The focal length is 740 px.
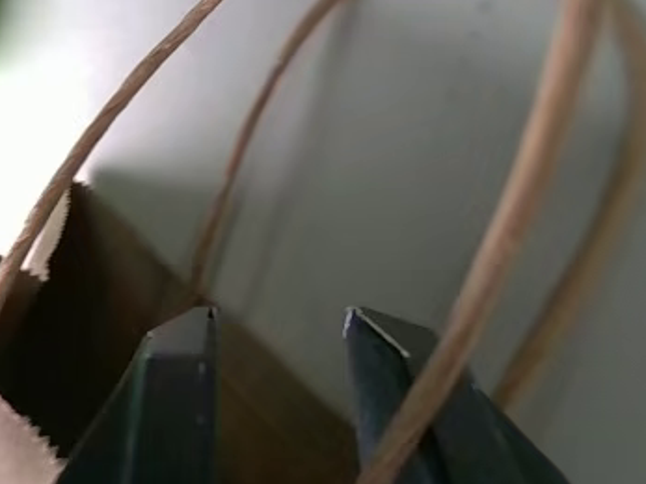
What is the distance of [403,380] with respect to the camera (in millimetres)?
81

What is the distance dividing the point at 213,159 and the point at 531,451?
5.13 inches

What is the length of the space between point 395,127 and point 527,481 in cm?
9.9

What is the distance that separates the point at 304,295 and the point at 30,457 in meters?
0.083

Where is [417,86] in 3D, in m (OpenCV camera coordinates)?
(0.018, -0.031, 0.155)

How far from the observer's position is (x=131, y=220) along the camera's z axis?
0.675ft

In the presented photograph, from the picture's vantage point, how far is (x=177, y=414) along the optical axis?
0.071 m

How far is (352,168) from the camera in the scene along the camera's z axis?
0.165 m

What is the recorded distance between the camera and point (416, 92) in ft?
0.511

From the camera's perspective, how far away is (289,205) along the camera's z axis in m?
0.175

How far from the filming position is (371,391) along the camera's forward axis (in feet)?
0.305

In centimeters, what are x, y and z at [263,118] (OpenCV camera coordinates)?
(-1.5, -2.9, 17.8)

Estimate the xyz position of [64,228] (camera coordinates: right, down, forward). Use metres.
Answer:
(-0.079, -0.004, 0.217)

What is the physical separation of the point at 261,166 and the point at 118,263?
0.188 ft

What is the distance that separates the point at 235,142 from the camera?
0.600ft

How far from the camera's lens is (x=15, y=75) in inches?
9.19
